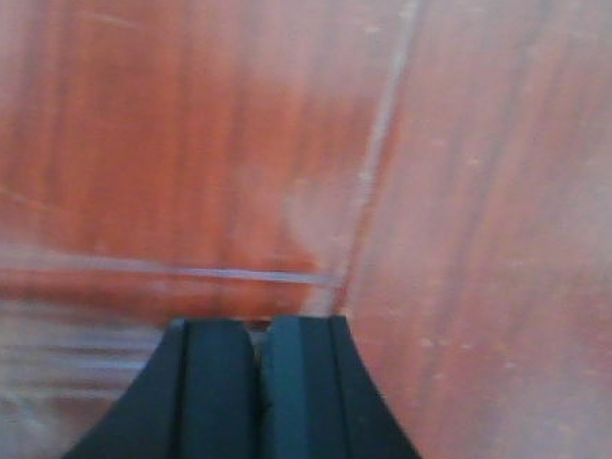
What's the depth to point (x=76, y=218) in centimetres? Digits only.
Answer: 11.7
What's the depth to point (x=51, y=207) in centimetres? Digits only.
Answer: 11.5
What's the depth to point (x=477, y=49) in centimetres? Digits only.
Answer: 11.5
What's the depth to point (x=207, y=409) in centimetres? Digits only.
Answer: 8.7
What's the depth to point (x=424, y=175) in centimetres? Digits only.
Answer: 13.0
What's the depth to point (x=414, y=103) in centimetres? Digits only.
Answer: 12.2
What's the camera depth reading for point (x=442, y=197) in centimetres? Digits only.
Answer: 13.1
